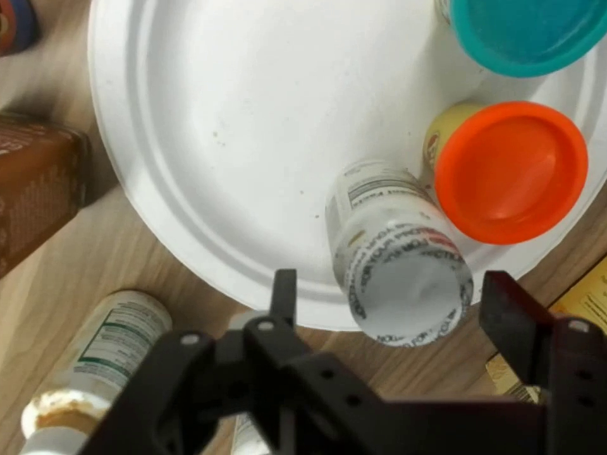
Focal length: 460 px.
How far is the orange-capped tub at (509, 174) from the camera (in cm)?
16.2
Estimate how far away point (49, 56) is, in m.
0.195
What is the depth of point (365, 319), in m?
0.150
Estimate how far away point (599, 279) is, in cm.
22.9
